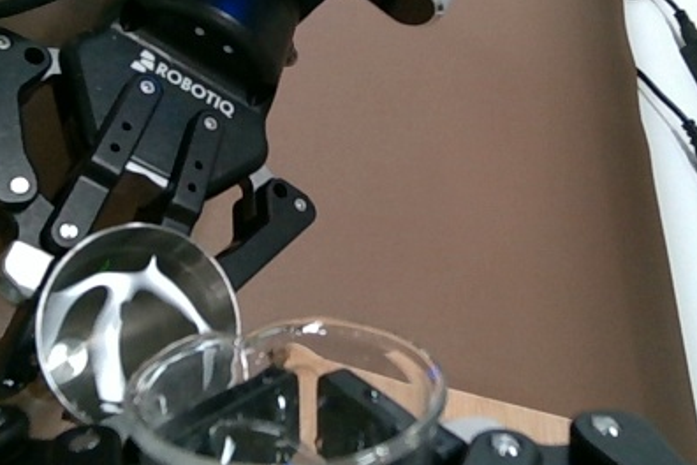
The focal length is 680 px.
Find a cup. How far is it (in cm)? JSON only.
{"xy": [284, 437], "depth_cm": 12.5}
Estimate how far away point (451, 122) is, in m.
0.469
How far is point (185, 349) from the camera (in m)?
0.138
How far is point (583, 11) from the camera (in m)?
0.663
